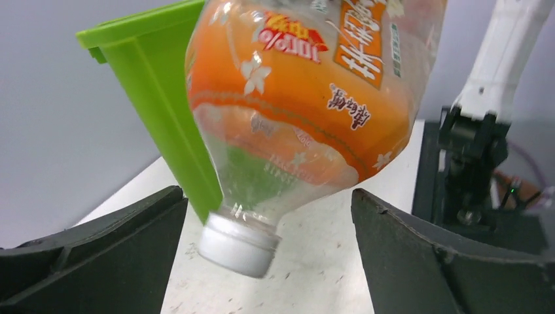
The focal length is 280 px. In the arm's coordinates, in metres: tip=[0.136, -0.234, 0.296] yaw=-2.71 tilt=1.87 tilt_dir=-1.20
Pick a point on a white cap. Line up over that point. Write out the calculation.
White cap: pixel (237, 246)
Spot straight below the gripper: (266, 192)
Offset right in the image ~ -0.004 m
Offset up in the image ~ -0.050 m
Image right, in the arm's axes = (cos(yaw), sin(yaw)) = (cos(-2.71), sin(-2.71)) = (-0.908, -0.418)
Image up, in the arm's axes = (-sin(yaw), cos(yaw)) = (0.418, -0.908)
Move = offset right * image right + offset up * image up = -0.004 * (-0.908, -0.418) + (-0.050) * (0.418, -0.908) = (-0.017, 0.047) m
New position = tip + move = (0.136, -0.234) + (-0.017, 0.047) = (0.119, -0.187) m
Distance to move = sqrt((-0.017)**2 + 0.047**2) = 0.050 m
Already lined up (within 0.02 m)? 0.050 >= 0.02, so no
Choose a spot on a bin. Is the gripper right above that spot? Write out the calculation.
Bin: pixel (137, 42)
Spot straight below the gripper: (266, 192)
Offset right in the image ~ -0.160 m
Offset up in the image ~ 0.251 m
Image right, in the arm's axes = (cos(yaw), sin(yaw)) = (cos(-2.71), sin(-2.71)) = (-0.908, -0.418)
Image up, in the arm's axes = (-sin(yaw), cos(yaw)) = (0.418, -0.908)
Move = offset right * image right + offset up * image up = -0.160 * (-0.908, -0.418) + 0.251 * (0.418, -0.908) = (0.250, -0.161) m
New position = tip + move = (0.136, -0.234) + (0.250, -0.161) = (0.386, -0.395) m
Distance to move = sqrt(0.250**2 + (-0.161)**2) = 0.297 m
Lined up (within 0.02 m)? 0.297 >= 0.02, so no
